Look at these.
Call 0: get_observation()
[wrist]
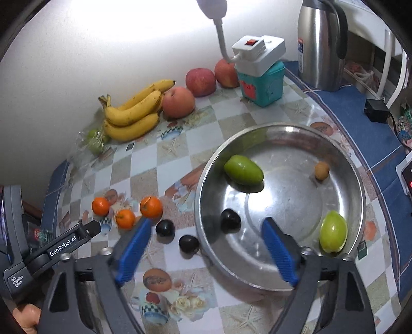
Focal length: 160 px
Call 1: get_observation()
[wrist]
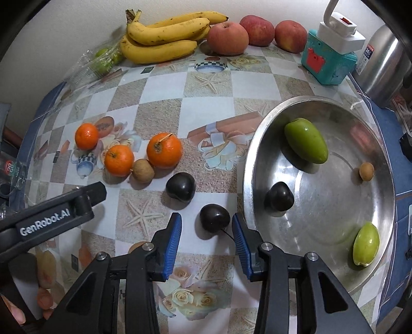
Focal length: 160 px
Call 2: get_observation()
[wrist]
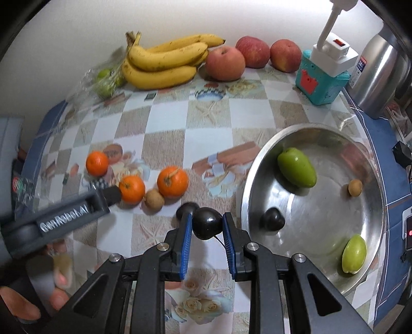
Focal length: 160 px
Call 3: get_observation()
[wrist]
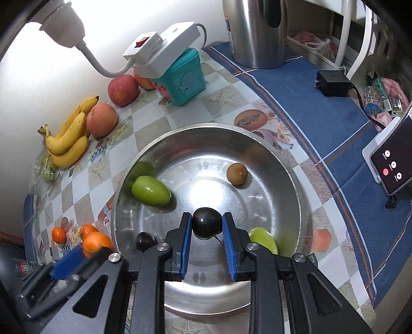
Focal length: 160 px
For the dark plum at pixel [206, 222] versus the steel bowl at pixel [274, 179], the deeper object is the steel bowl.
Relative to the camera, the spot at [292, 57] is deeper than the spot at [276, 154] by 9.5 centimeters.
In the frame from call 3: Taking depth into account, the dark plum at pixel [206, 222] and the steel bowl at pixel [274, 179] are 9.9 centimeters apart.
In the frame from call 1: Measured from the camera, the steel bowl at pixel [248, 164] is 12.7 centimeters away.
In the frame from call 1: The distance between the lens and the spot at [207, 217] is 13.3 centimeters.
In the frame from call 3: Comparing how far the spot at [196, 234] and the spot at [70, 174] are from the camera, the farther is the spot at [70, 174].
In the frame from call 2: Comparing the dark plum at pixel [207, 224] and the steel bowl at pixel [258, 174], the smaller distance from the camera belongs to the dark plum.
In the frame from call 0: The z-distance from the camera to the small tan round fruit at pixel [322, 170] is 17.9 centimeters.
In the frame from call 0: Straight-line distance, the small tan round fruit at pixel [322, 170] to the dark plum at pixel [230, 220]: 14.9 centimeters.
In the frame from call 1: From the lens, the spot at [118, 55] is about 23.7 centimeters away.
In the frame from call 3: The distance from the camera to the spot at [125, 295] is 5.3 centimeters.
